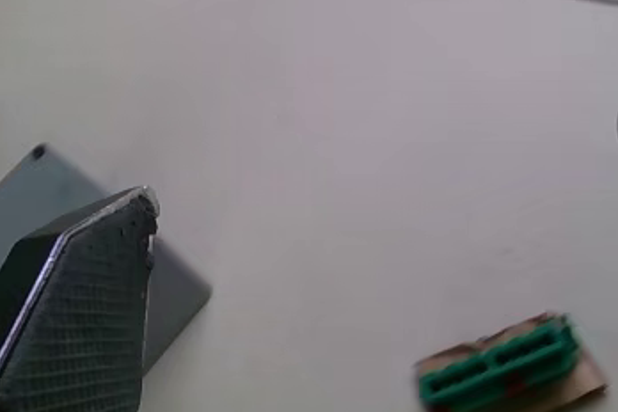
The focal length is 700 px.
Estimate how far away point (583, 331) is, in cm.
19.8
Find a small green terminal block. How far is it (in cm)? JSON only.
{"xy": [540, 356], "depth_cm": 18.4}
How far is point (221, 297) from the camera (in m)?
0.240
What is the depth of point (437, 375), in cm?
19.1
